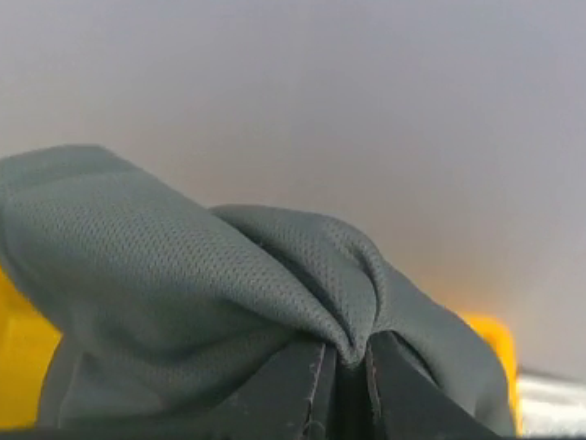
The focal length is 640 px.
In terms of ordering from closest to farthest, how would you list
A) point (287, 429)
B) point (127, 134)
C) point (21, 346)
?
point (287, 429) → point (127, 134) → point (21, 346)

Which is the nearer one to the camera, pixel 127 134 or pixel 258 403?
pixel 258 403

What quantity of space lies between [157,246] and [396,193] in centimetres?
24.6

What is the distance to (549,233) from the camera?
353mm

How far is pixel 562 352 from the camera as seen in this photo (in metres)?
0.462

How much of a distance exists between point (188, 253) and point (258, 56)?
7.42 inches

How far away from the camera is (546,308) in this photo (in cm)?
41.7

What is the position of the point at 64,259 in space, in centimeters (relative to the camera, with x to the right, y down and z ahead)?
(-4.1, 0.7, 11.9)

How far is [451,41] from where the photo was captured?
0.263 m

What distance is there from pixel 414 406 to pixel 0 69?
0.960ft

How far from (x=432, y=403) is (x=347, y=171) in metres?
0.259

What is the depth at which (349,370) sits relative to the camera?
0.106 meters

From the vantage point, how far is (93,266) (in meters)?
0.118

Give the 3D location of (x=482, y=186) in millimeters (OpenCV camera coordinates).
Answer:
(101, -18, 331)

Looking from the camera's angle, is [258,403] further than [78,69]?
No

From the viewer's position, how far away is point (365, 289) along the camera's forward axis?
114mm

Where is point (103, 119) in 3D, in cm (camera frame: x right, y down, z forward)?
(-9.5, -5.0, 33.5)

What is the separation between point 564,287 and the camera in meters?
0.394

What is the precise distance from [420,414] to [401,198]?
274mm

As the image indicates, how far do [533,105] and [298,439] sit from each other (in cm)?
24.5

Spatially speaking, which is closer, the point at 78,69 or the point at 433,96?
the point at 433,96

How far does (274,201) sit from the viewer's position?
37.0cm

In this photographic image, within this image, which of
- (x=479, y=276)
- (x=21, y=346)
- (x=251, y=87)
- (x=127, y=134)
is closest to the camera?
(x=251, y=87)
